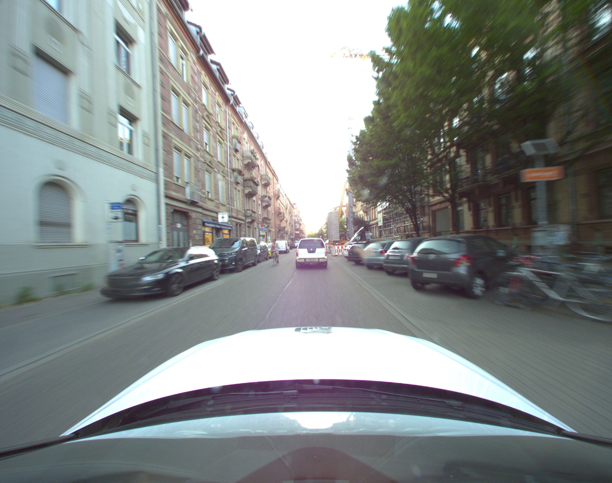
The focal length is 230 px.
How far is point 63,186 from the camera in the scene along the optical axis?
7.61 meters

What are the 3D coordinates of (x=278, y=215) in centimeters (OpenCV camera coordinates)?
(-714, -533, 5074)

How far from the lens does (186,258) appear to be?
7.51 m

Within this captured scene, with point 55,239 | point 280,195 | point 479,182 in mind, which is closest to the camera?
point 55,239

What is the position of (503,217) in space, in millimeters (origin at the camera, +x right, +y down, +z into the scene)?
(12493, -1429, 14829)

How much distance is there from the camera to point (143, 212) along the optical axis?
10.9m

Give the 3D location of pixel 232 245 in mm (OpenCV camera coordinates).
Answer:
(-4982, 331, 14730)

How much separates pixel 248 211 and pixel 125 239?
18320 mm

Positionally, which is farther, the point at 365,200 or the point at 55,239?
the point at 365,200

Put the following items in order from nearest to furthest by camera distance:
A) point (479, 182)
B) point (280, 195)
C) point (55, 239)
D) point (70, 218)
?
1. point (55, 239)
2. point (70, 218)
3. point (479, 182)
4. point (280, 195)

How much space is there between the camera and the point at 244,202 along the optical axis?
88.7 ft

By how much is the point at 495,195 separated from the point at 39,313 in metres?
21.1

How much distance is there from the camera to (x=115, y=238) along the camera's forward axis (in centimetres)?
922

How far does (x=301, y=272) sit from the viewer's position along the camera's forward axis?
1110 cm

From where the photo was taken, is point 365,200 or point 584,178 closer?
point 584,178

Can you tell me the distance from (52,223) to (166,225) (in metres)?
4.99

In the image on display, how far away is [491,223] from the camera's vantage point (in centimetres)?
1532

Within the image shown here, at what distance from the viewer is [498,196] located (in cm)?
1479

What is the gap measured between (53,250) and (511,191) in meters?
21.0

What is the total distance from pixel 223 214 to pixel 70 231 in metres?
11.5

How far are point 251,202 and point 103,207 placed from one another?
21.2 m

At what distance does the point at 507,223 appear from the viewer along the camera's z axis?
14.9m

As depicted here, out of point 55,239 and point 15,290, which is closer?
point 15,290
